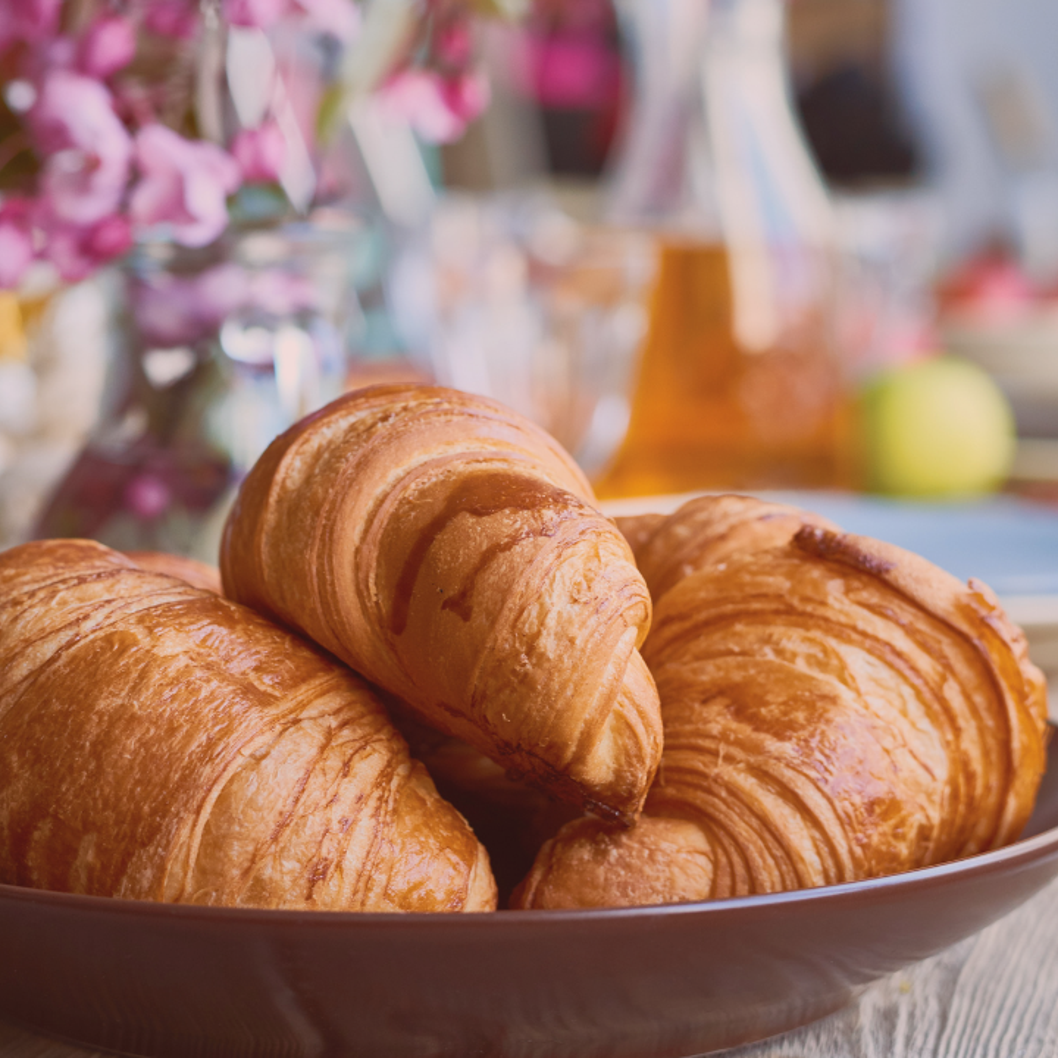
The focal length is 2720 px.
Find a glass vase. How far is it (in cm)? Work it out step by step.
Pixel: (204, 381)
Endpoints: (99, 540), (316, 222)
Size in the image = sqrt((316 - 99)^2 + (540 - 222)^2) = 385 px
Physical size: about 11.1 cm
Distance from the camera = focal length * physical size / size in the image = 2720 * 11.1 / 385 = 78.4 cm
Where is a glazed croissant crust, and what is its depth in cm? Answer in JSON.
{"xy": [168, 750], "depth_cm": 52.6}
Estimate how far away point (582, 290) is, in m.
0.987
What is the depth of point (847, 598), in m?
0.558
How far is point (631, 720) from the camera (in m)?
0.523
